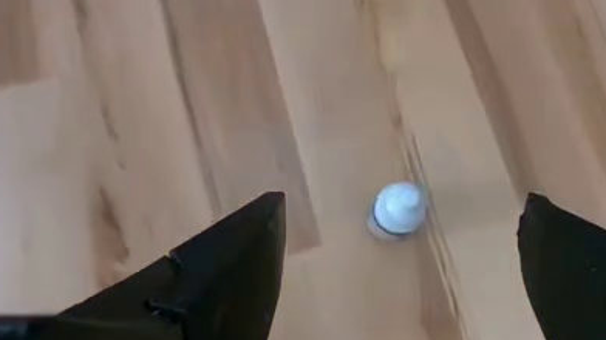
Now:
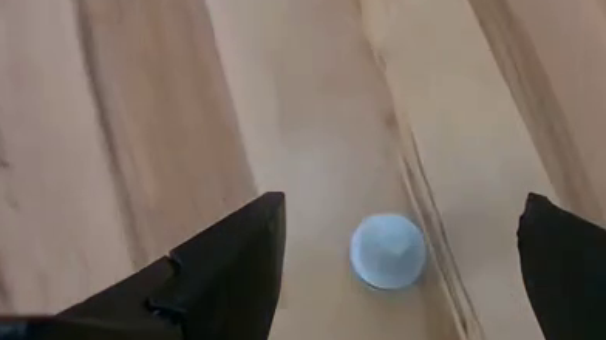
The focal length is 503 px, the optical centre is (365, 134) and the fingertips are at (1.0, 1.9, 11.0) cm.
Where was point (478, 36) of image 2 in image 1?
[463, 66]
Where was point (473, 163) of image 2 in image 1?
[455, 154]
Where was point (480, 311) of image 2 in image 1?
[454, 260]
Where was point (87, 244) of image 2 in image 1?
[177, 197]
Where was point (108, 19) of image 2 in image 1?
[191, 31]
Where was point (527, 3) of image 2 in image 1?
[500, 44]
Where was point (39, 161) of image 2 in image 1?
[140, 134]
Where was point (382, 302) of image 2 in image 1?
[387, 250]
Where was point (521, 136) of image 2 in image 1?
[488, 137]
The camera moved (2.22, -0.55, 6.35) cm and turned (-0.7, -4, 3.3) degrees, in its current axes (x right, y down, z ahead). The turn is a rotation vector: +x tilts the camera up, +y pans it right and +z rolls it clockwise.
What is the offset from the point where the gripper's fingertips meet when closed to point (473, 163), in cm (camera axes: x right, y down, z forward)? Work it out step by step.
In image 1: (455, 154)
Lens distortion: small
Without the rotation = (455, 154) rotated by (0.7, 4, -3.3) degrees = (493, 142)
Shift in y = 142 − 163 = -21 px
Pixels from centre = 142 − 134 = 8 px
Depth = (focal length × move down − pixels from centre × move ahead) ÷ shift = (503 × (-0.55) − 8 × 6.35) ÷ (-21) = (-276.65 − 50.8) ÷ (-21) = -327.45 ÷ (-21) = 15.6 cm
Right of the camera = (x − centre x) × depth ÷ focal length = (473 − 365) × 15.6 ÷ 503 = 3.3 cm
Down from the camera = (y − centre y) × depth ÷ focal length = (163 − 134) × 15.6 ÷ 503 = 0.9 cm
From the fingertips = (right, down, depth) − fingertips = (3.3, 0.9, 15.6) − (1.0, 1.9, 11.0) = (2.3, -1.0, 4.6) cm
Would the fingertips close on that exact spot? no
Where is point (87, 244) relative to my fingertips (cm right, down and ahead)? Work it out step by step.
In image 1: (177, 197)
Lens distortion: small
Without the rotation = (177, 197) rotated by (0.7, 4, -3.3) degrees = (220, 199)
Shift in x = 220 − 87 = 133 px
Pixels from centre = 220 − 365 = -145 px
Depth = (focal length × move right − pixels from centre × move ahead) ÷ shift = (503 × 2.22 − (-145) × 6.35) ÷ 133 = (1116.66 − (-920.75)) ÷ 133 = 2037.41 ÷ 133 = 15.3 cm
Right of the camera ≈ -8.6 cm
Down from the camera ≈ 3.4 cm
From the fingertips = (right, down, depth) − fingertips = (-8.6, 3.4, 15.3) − (1.0, 1.9, 11.0) = (-9.6, 1.5, 4.3) cm
Would the fingertips close on that exact spot? no
